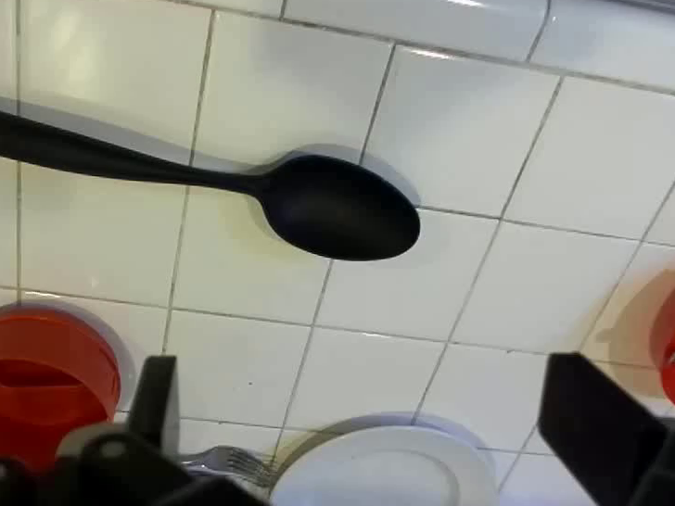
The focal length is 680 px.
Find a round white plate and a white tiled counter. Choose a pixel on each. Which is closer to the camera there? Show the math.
Round white plate: at (386, 480), depth ≈ 61.7 cm
White tiled counter: at (94, 235), depth ≈ 47.7 cm
Comparison: 47.7 < 61.7
Answer: white tiled counter
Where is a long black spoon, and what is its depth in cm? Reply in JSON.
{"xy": [120, 164], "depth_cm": 41.2}
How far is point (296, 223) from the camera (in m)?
0.454
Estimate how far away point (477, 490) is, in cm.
62.2
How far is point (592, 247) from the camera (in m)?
0.497
